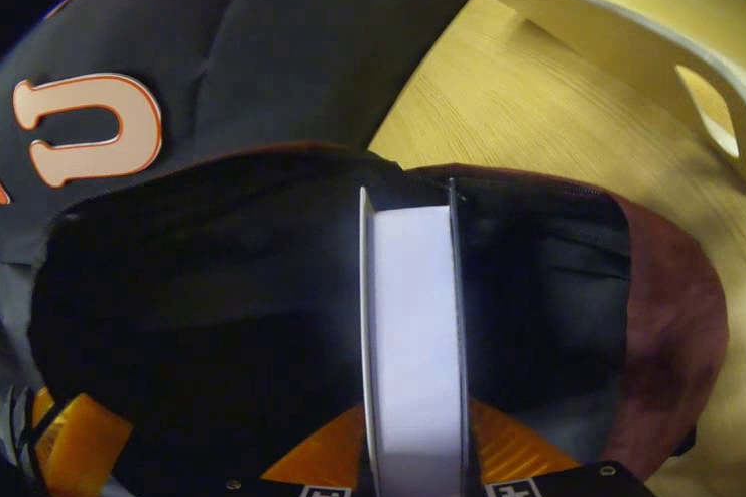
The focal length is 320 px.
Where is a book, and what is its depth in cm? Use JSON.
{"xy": [411, 350], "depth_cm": 11.3}
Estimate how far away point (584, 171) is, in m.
0.219
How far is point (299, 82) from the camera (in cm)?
37.4
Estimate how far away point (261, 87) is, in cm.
35.5
